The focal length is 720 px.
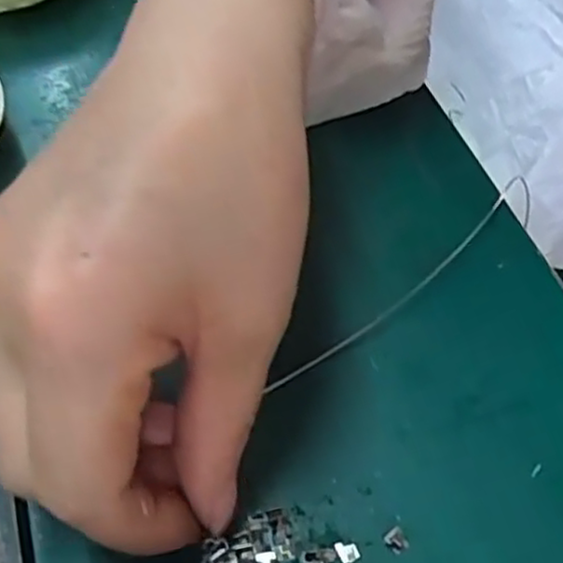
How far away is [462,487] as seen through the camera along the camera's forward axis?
0.195m

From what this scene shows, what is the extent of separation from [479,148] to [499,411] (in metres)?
0.506

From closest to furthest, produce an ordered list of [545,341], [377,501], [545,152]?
[377,501]
[545,341]
[545,152]

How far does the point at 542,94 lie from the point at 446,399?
0.574 m

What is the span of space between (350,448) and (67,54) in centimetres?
24.3

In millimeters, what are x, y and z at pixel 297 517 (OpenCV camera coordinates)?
(4, 64, 190)

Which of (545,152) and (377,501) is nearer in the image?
(377,501)

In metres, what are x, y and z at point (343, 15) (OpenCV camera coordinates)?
(0.019, -0.083, 0.230)

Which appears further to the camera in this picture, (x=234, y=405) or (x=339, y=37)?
(x=339, y=37)

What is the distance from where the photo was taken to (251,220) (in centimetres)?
15.6

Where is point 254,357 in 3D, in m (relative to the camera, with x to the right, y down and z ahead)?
(-0.006, 0.018, 0.166)

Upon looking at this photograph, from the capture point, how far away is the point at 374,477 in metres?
0.196

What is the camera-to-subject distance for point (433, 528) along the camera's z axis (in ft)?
0.616

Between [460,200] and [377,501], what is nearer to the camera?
[377,501]

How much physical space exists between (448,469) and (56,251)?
0.123m

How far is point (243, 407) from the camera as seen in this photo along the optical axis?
0.169m

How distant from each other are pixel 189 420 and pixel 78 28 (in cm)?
25.2

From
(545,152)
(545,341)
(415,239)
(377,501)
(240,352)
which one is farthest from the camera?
(545,152)

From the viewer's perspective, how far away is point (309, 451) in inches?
8.04

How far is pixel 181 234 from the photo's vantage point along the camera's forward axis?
14.6cm

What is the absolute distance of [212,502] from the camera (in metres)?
0.176

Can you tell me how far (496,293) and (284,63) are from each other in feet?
0.355

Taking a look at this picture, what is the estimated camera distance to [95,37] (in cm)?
35.7
